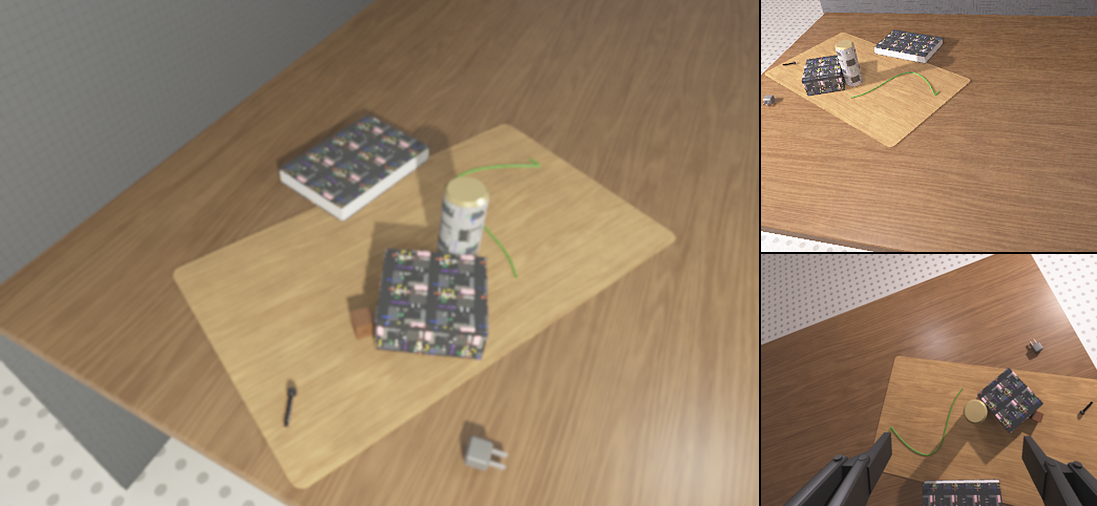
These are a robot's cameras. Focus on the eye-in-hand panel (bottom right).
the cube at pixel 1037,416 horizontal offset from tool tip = 20.5 cm right.
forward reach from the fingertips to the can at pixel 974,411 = 25.1 cm.
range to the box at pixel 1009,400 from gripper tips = 36.0 cm.
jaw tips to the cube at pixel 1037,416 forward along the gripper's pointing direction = 32.4 cm.
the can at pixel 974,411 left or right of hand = Right.
